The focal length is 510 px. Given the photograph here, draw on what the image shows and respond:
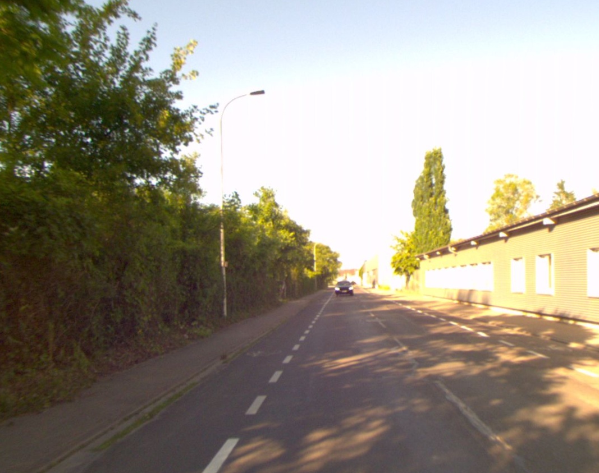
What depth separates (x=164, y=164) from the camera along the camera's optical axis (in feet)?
31.4

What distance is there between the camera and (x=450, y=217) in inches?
2001

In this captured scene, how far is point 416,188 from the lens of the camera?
167 feet

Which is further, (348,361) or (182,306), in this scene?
(182,306)

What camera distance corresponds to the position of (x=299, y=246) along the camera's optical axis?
124 ft

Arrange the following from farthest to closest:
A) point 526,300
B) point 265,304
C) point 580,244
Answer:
point 265,304 > point 526,300 > point 580,244

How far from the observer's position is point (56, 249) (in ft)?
25.5

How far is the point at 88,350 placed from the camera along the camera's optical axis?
30.0ft

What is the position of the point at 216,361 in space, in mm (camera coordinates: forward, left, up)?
(11218, 1756, -2766)

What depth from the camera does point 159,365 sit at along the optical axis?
1071 centimetres

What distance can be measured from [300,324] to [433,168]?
34.6 m

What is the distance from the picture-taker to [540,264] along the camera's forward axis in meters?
18.7

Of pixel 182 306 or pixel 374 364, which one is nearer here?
pixel 374 364

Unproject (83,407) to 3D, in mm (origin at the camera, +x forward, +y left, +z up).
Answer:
(7216, 2978, -2414)

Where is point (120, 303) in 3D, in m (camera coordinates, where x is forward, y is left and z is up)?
(10.60, 3.55, -1.40)

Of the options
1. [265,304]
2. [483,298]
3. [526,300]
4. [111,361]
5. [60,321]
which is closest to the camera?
[60,321]

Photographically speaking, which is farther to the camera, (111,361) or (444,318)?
(444,318)

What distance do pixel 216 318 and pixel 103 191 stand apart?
349 inches

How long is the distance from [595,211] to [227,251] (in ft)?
44.1

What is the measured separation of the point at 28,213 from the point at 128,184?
267 centimetres

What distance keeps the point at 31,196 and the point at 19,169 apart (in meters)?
1.42

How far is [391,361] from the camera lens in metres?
10.4

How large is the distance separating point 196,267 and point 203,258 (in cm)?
35
